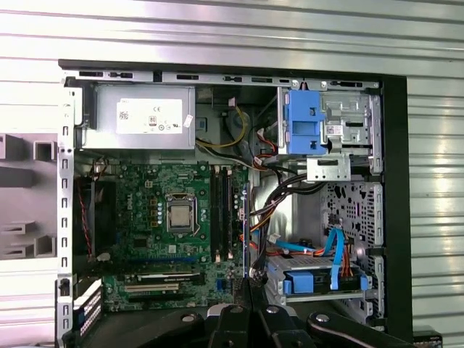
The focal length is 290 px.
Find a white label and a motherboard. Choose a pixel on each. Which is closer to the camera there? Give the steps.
White label: pixel (139, 116), depth ≈ 34.8 cm
Motherboard: pixel (176, 249), depth ≈ 48.7 cm
Compare the depths: 34.8 < 48.7
Closer: white label
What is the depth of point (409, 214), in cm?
37.2
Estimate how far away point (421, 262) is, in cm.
55.3
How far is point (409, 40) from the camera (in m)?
0.57
